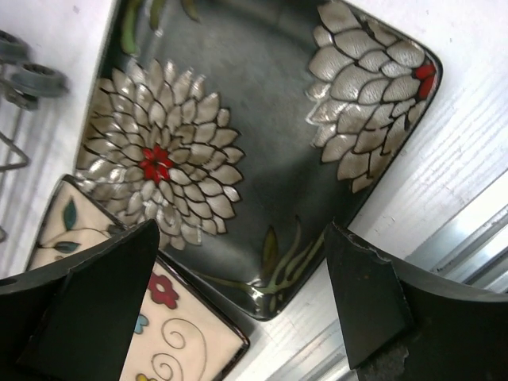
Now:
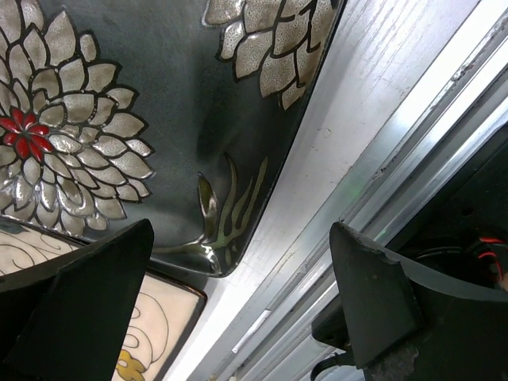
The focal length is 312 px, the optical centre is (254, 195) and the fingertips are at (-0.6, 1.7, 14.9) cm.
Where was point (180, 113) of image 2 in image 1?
[271, 176]
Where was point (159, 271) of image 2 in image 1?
[213, 303]
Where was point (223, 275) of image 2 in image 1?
[264, 321]
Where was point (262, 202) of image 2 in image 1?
[315, 262]
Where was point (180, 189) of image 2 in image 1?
[251, 234]
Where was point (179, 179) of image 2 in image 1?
[253, 227]
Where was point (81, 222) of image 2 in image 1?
[166, 239]
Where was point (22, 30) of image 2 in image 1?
[186, 98]
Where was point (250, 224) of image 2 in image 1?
[300, 279]
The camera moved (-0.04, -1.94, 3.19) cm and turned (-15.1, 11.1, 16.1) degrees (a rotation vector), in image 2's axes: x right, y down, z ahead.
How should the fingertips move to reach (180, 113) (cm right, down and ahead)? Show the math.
In image 1: (271, 176)
Lens distortion: small
With the camera's turn undone = (271, 176) rotated by (15.1, -11.1, -16.1) degrees = (192, 95)
Parallax in y = 95 - 113 = -18 px
Pixels from centre = 95 - 195 = -100 px
Depth = (focal length * move down - pixels from centre * move ahead) / parallax = (312 * (-1.94) - (-100) * 3.19) / (-18) = (-605.28 - (-319)) / (-18) = -286.28 / (-18) = 15.9 cm
Right of the camera = (x - centre x) * depth / focal length = (180 - 254) * 15.9 / 312 = -3.8 cm
Down from the camera = (y - centre y) * depth / focal length = (113 - 195) * 15.9 / 312 = -4.2 cm
From the fingertips = (right, down, depth) - fingertips = (-3.8, -4.2, 15.9) - (-0.6, 1.7, 14.9) = (-3.2, -5.9, 1.0) cm
Would closing now pinch that exact spot? no
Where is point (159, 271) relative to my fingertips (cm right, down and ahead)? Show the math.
In image 1: (213, 303)
Lens distortion: small
With the camera's turn undone = (213, 303) rotated by (15.1, -11.1, -16.1) degrees = (174, 235)
Parallax in y = 235 - 271 = -36 px
Pixels from centre = 235 - 195 = 40 px
Depth = (focal length * move down - pixels from centre * move ahead) / parallax = (312 * (-1.94) - 40 * 3.19) / (-36) = (-605.28 - 127.6) / (-36) = -732.88 / (-36) = 20.4 cm
Right of the camera = (x - centre x) * depth / focal length = (159 - 254) * 20.4 / 312 = -6.2 cm
Down from the camera = (y - centre y) * depth / focal length = (271 - 195) * 20.4 / 312 = 5.0 cm
From the fingertips = (right, down, depth) - fingertips = (-6.2, 5.0, 20.4) - (-0.6, 1.7, 14.9) = (-5.6, 3.3, 5.5) cm
Would closing now pinch that exact spot? no
